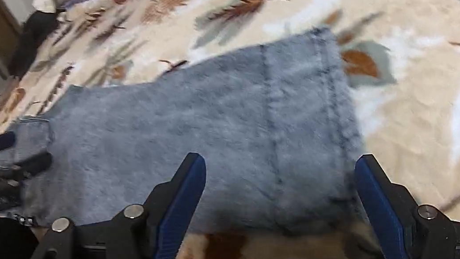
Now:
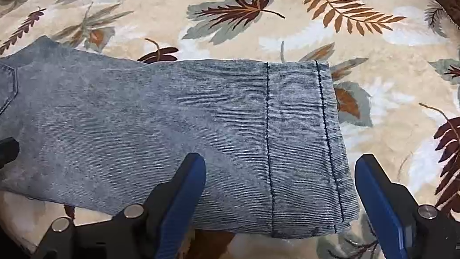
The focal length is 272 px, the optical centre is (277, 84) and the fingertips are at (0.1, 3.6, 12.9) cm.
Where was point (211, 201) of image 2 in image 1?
[214, 201]
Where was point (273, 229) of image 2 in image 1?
[280, 224]
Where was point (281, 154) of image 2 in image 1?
[285, 135]
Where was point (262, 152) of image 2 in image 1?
[265, 138]
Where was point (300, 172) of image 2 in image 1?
[305, 151]
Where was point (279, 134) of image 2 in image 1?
[282, 113]
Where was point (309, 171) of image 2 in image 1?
[316, 147]
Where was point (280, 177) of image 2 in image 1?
[285, 161]
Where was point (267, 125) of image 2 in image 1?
[268, 107]
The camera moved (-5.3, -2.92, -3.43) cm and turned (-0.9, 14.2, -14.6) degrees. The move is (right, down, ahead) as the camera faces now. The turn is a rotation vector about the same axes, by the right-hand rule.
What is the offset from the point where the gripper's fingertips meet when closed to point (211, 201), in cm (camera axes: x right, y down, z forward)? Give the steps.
In image 1: (214, 201)
Lens distortion: significant, but it mostly cancels in the depth
With the camera's turn undone = (214, 201) rotated by (0.9, -14.2, 14.6) degrees = (107, 178)
Parallax in x = 107 - 211 = -104 px
Pixels from centre = 107 - 277 = -170 px
Depth = (focal length * move right - pixels from centre * move ahead) / parallax = (272 * (-5.3) - (-170) * (-3.43)) / (-104) = (-1441.6 - 583.1) / (-104) = -2024.7 / (-104) = 19.5 cm
Right of the camera ≈ -5.1 cm
Down from the camera ≈ 9.1 cm
From the fingertips = (right, down, depth) - fingertips = (-5.1, 9.1, 19.5) - (0.1, 3.6, 12.9) = (-5.2, 5.5, 6.6) cm
Between the fingers? no
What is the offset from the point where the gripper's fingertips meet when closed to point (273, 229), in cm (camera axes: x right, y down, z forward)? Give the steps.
In image 1: (280, 224)
Lens distortion: significant, but it mostly cancels in the depth
With the camera's turn undone = (280, 224) rotated by (0.9, -14.2, 14.6) degrees = (176, 212)
Parallax in x = 176 - 273 = -97 px
Pixels from centre = 176 - 277 = -101 px
Depth = (focal length * move right - pixels from centre * move ahead) / parallax = (272 * (-5.3) - (-101) * (-3.43)) / (-97) = (-1441.6 - 346.43) / (-97) = -1788.03 / (-97) = 18.4 cm
Right of the camera ≈ -0.3 cm
Down from the camera ≈ 10.8 cm
From the fingertips = (right, down, depth) - fingertips = (-0.3, 10.8, 18.4) - (0.1, 3.6, 12.9) = (-0.4, 7.2, 5.5) cm
Between the fingers? no
